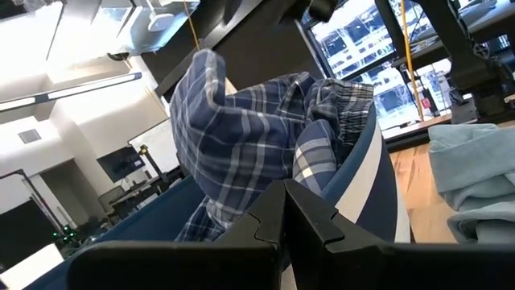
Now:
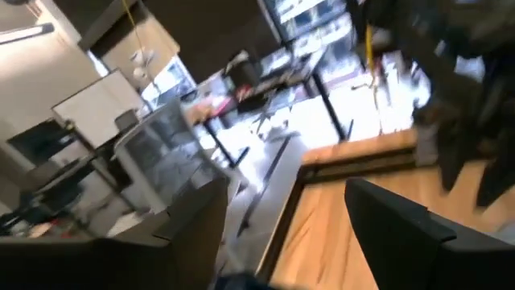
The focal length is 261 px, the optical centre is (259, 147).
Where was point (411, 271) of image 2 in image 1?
on the gripper
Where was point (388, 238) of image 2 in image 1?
on the gripper
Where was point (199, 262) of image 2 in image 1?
on the gripper
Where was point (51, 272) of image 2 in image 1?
on the gripper
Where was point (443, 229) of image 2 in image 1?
on the gripper
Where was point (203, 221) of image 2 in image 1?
on the gripper
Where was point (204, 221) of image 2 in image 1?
on the gripper
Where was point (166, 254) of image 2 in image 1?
on the gripper
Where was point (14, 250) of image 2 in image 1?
on the gripper
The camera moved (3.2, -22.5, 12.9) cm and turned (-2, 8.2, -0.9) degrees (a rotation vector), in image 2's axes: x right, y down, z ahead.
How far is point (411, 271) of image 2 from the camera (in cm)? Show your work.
Same point in image 1: it moves with the camera, so can't triangulate
Depth by eye ≈ 6.3 cm
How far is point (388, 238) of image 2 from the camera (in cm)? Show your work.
Same point in image 1: it moves with the camera, so can't triangulate
Depth by eye ≈ 7.2 cm
